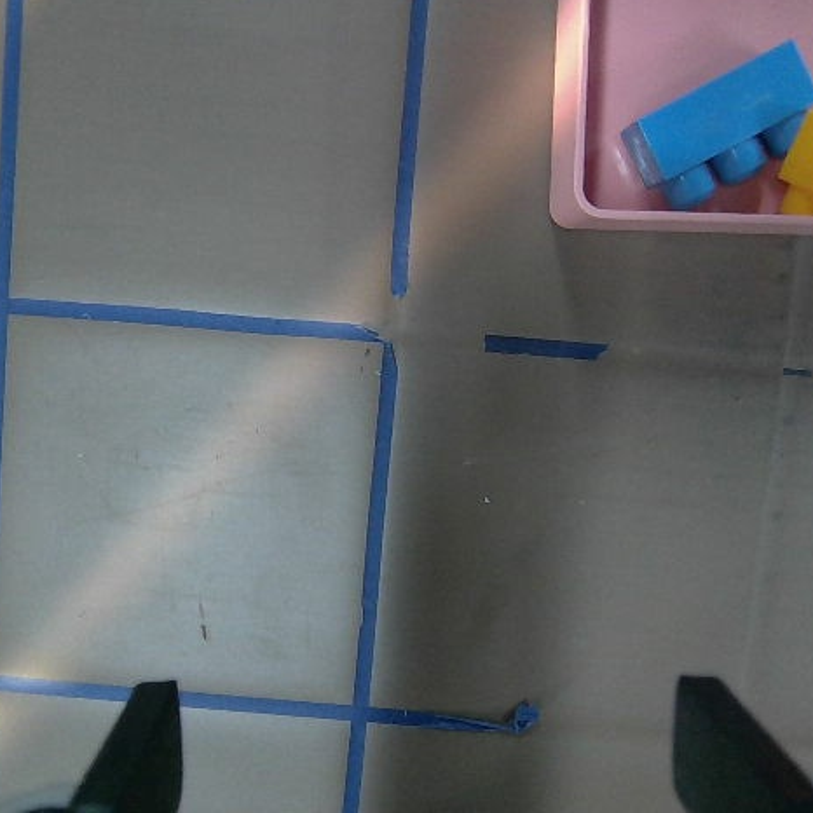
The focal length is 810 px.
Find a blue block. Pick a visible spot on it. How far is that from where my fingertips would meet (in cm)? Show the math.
Where the fingertips would meet: at (431, 687), depth ≈ 16.0 cm
Blue block: at (710, 128), depth ≈ 45.1 cm
Forward = object depth - fingertip depth = 45.1 - 16.0 = 29.1 cm
Right of the fingertips ≈ 17.7 cm
Down from the fingertips ≈ -20.7 cm
Straight-line distance = √(forward² + right² + down²) = √(29.1² + 17.7² + (-20.7)²) = 39.9 cm
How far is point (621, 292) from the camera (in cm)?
49.1
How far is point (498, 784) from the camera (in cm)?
51.6
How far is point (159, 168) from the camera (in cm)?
48.8
